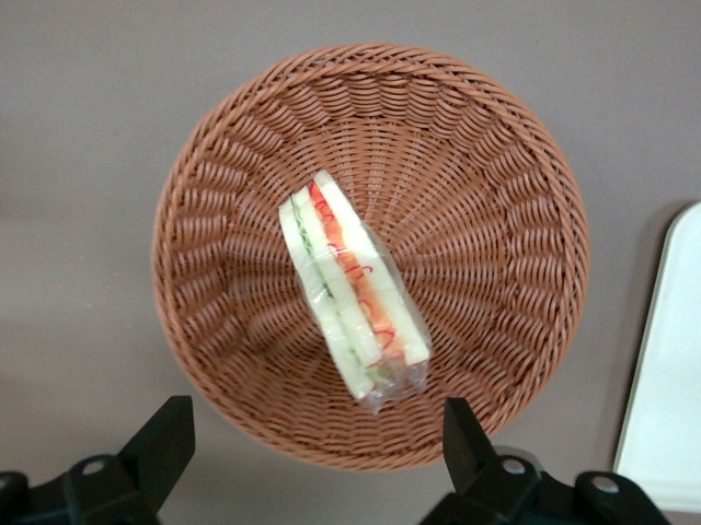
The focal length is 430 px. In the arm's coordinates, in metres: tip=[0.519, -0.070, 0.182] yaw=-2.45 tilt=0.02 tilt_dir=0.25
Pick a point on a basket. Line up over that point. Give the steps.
Basket: pixel (504, 198)
Going straight down, the gripper lands at: (332, 345)
Gap right in the image ~ 0.121 m
Gap up in the image ~ 0.079 m
Image right, in the arm's axes = (cos(yaw), sin(yaw)) = (cos(-2.45), sin(-2.45)) = (-0.770, -0.638)
Image up, in the arm's axes = (-sin(yaw), cos(yaw)) = (0.638, -0.770)
Move = gap right * image right + gap up * image up = 0.121 * (-0.770, -0.638) + 0.079 * (0.638, -0.770) = (-0.043, -0.138) m
New position = tip + move = (0.519, -0.070) + (-0.043, -0.138) = (0.476, -0.208) m
Length of the move = sqrt((-0.043)**2 + (-0.138)**2) = 0.145 m
Lined up before the move (within 0.02 m)? 0.145 >= 0.02, so no
